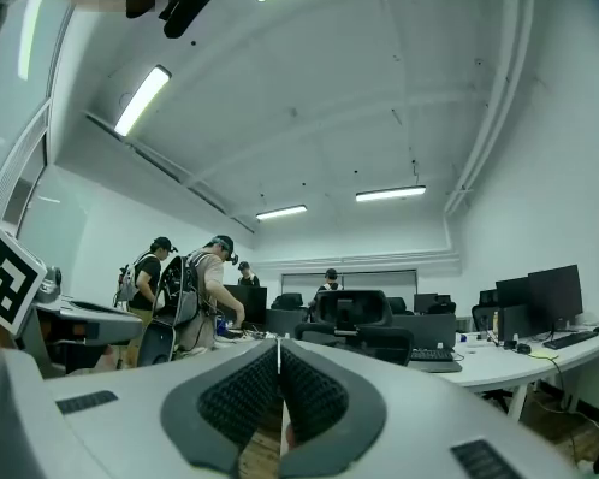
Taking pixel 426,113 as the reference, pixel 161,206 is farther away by 0.99 meters.
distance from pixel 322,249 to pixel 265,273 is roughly 1.89 meters
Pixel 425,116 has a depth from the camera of 2.11 meters.
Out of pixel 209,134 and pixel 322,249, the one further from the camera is pixel 322,249.
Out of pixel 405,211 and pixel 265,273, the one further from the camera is pixel 265,273.
